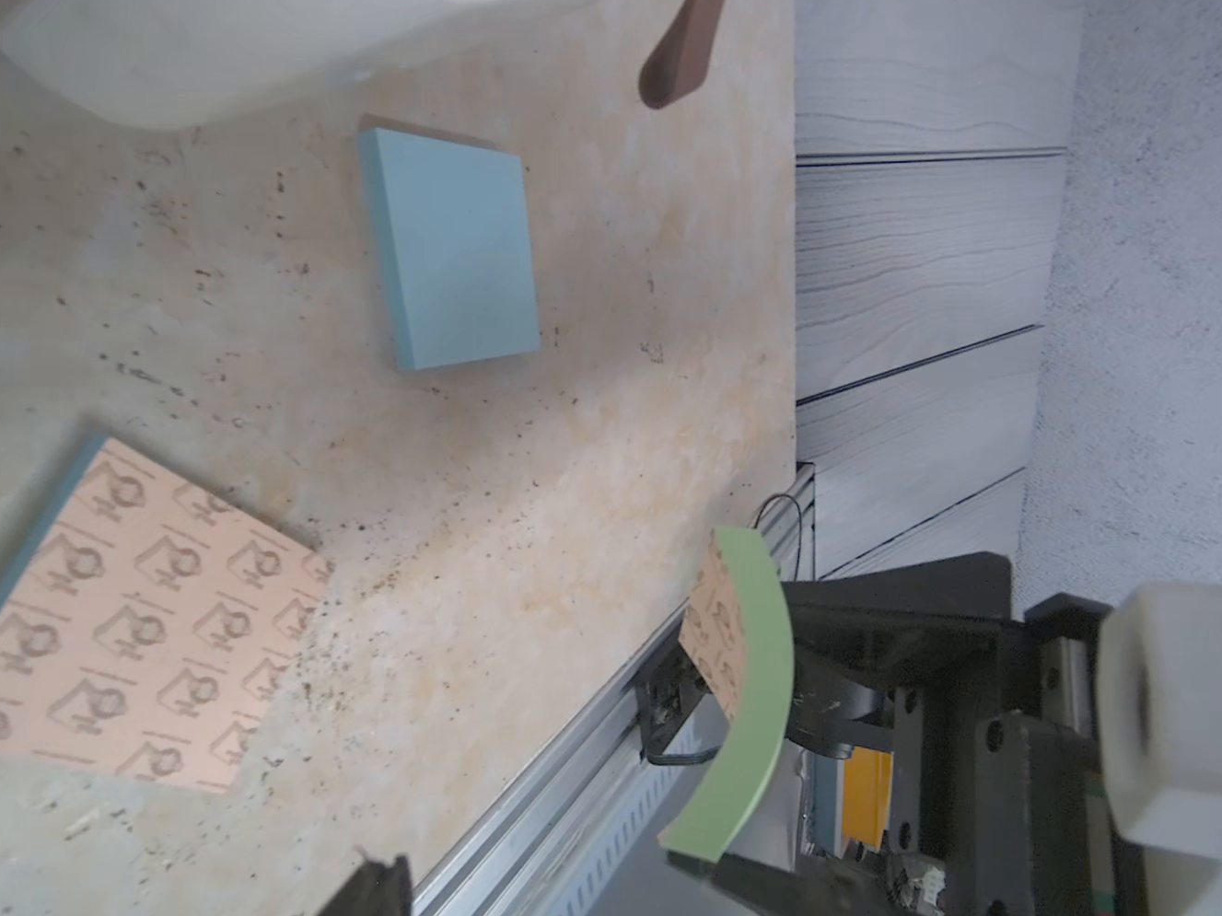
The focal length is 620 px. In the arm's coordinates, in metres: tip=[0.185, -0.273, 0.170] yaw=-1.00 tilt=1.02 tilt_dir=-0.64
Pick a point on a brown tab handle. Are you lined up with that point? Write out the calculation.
Brown tab handle: pixel (680, 40)
Spot straight below the gripper: (151, 671)
Gap right in the image ≈ 0.094 m
Gap up in the image ≈ 0.157 m
Image right, in the arm's axes = (cos(yaw), sin(yaw)) = (cos(-1.00), sin(-1.00)) = (0.540, -0.841)
Image up, in the arm's axes = (-sin(yaw), cos(yaw)) = (0.841, 0.540)
Move = gap right × image right + gap up × image up = 0.094 × (0.540, -0.841) + 0.157 × (0.841, 0.540) = (0.183, 0.006) m
New position = tip + move = (0.185, -0.273) + (0.183, 0.006) = (0.368, -0.267) m
Distance to move = √(0.183² + 0.006²) = 0.183 m
Lined up (within 0.02 m)? 0.183 ≥ 0.02, so no
